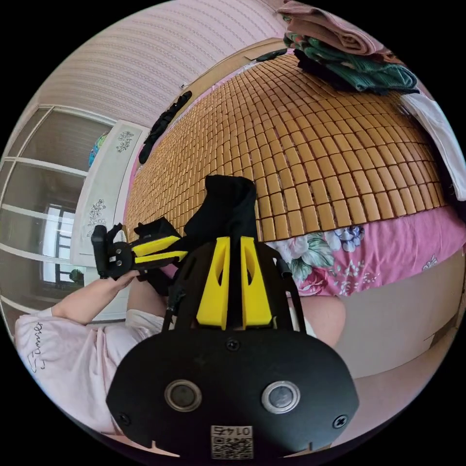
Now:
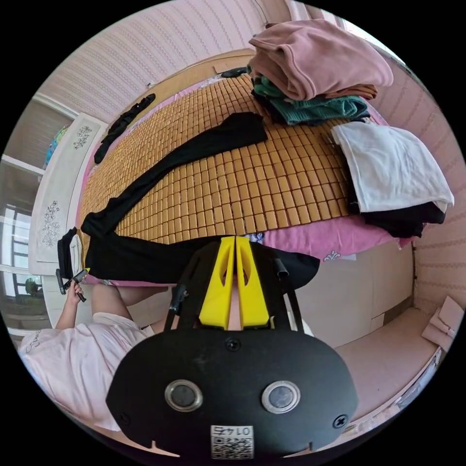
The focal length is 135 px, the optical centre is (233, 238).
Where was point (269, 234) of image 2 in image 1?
[368, 229]
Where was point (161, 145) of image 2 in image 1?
[206, 131]
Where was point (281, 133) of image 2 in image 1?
[350, 100]
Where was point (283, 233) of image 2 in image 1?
[386, 228]
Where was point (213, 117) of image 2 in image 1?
[262, 93]
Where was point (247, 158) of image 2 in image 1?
[319, 125]
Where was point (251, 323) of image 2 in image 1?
on the gripper
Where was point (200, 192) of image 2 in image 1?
[261, 171]
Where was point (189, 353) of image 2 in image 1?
on the gripper
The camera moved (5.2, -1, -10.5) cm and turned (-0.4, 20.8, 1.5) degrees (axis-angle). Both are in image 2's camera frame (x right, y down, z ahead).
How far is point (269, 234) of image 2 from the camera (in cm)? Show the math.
Match in image 1: (368, 229)
Lens distortion: too large to triangulate
Depth by eye ≈ 30.3 cm
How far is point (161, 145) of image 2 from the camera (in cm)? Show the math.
Match in image 1: (206, 131)
Lens distortion: too large to triangulate
Depth by eye ≈ 45.5 cm
